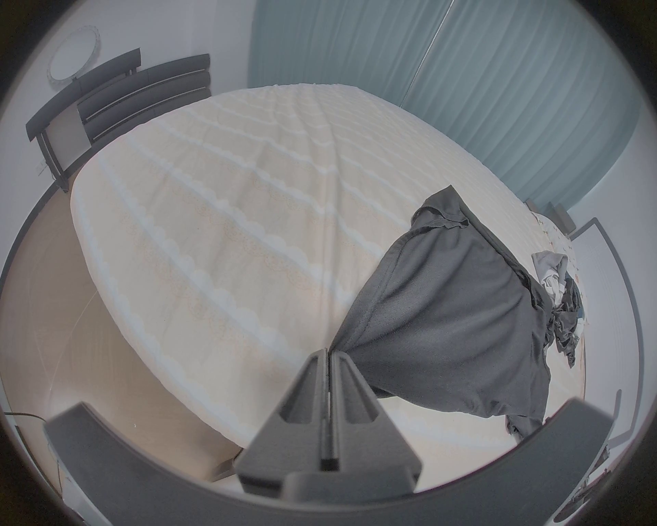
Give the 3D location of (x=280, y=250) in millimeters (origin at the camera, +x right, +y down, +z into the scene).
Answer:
(-46, -12, 173)

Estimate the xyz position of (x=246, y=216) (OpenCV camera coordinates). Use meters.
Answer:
(-0.089, -0.051, 0.182)

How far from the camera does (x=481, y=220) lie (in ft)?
1.113

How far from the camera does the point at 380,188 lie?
26.8 centimetres

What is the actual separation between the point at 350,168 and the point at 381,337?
25.6 centimetres

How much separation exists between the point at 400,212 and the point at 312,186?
0.136m

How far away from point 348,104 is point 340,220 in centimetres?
61.2

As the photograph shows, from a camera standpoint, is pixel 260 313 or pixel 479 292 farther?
pixel 479 292

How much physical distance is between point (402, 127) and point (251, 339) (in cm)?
78.0

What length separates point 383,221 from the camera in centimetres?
22.8

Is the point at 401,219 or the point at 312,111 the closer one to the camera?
the point at 401,219

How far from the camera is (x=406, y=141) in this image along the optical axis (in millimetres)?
442

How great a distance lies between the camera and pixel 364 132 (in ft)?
1.264

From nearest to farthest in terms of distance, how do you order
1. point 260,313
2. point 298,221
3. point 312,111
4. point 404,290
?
point 260,313 < point 404,290 < point 298,221 < point 312,111

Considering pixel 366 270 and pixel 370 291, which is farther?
pixel 366 270

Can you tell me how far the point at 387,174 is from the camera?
11.92 inches

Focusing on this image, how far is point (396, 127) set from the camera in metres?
0.503

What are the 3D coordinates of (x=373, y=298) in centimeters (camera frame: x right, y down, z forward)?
(4.1, 3.1, 15.3)

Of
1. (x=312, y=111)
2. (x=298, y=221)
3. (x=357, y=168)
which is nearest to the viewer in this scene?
(x=298, y=221)

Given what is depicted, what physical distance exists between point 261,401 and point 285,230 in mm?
161

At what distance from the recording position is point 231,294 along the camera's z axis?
0.468ft

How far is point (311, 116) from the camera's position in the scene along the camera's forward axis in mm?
356

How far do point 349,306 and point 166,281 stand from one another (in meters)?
0.176
